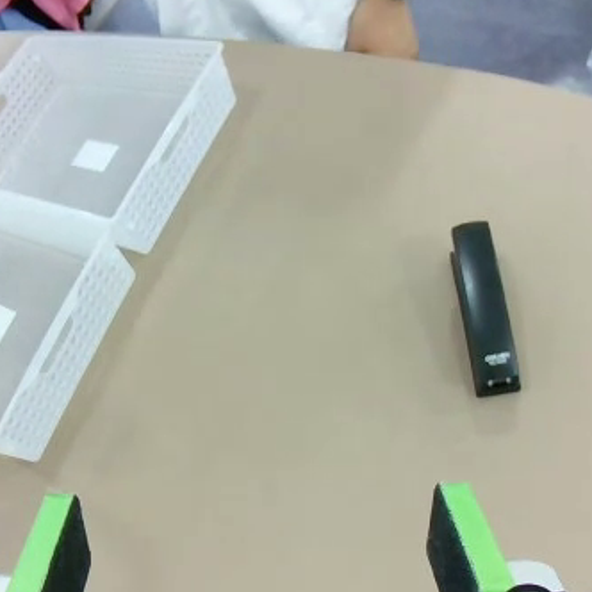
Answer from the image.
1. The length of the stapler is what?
11.9 cm
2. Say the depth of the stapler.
42.1 cm
